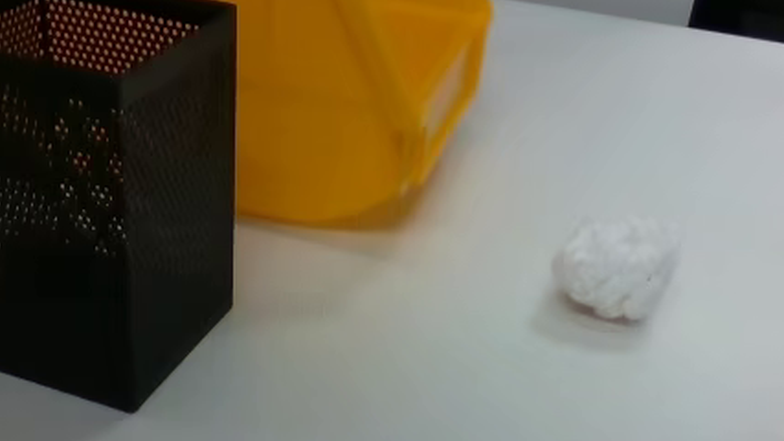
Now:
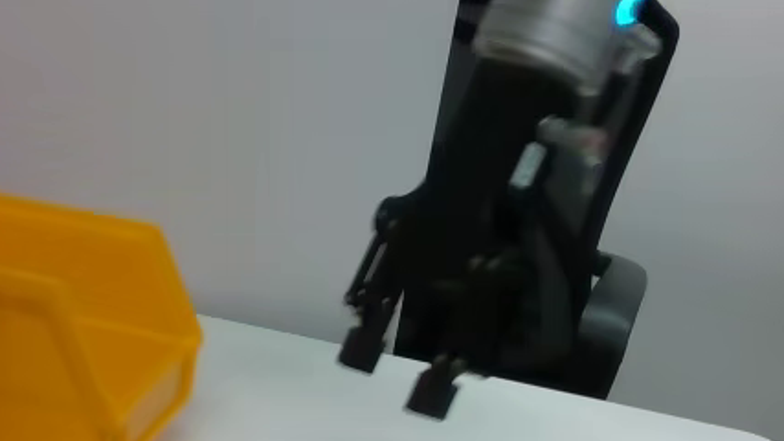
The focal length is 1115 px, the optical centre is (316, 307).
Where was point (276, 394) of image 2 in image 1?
[567, 84]
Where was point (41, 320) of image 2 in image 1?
out of view
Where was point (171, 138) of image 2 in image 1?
out of view
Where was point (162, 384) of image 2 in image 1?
[455, 74]
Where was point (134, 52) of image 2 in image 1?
out of view
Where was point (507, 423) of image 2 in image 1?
out of view
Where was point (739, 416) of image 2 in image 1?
out of view
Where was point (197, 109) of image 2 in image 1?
out of view
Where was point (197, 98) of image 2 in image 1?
out of view
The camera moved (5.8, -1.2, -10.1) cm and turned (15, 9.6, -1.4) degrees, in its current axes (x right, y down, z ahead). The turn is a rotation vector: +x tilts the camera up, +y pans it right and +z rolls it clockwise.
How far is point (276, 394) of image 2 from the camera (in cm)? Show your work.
Match in image 1: (567, 84)
Lens distortion: small
Without the rotation = (567, 84) rotated by (-15, -9.6, 1.4) degrees = (374, 385)
Shift in x = 374 − 276 = 98 px
Pixels from centre = 374 − 316 = 58 px
Depth = (focal length × move right − pixels from centre × move ahead) / shift = (1115 × 5.8 − 58 × (-10.1)) / 98 = (6467 − (-585.8)) / 98 = 7052.8 / 98 = 72.0 cm
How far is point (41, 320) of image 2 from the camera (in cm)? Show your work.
Match in image 1: out of view, so can't triangulate
Depth by eye ≈ 49.4 cm
